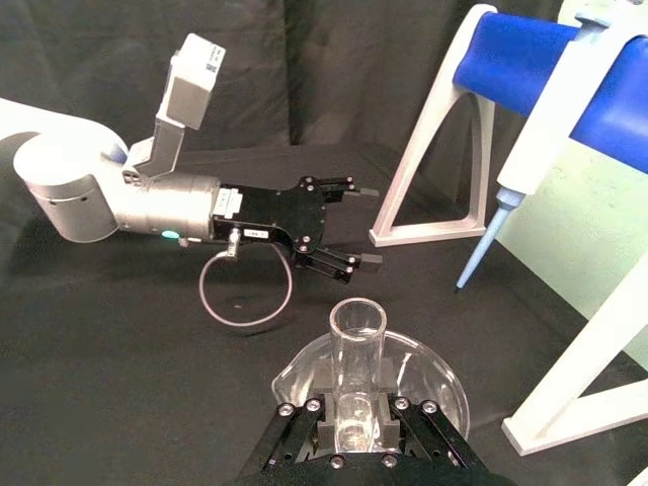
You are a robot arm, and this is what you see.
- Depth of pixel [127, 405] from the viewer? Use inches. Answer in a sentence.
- From the viewpoint of this photo, pixel [127, 405] is 12 inches away.
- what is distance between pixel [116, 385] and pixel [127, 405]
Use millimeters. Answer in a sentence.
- The direct distance between pixel [116, 385] and pixel [127, 405] works out to 24 millimeters.
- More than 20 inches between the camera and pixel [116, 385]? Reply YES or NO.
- NO
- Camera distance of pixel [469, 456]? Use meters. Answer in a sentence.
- The distance from the camera to pixel [469, 456] is 0.12 meters.
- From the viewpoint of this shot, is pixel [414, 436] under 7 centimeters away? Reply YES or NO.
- NO
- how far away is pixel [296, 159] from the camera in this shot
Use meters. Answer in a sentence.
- The camera sees pixel [296, 159] at a depth of 0.73 meters.
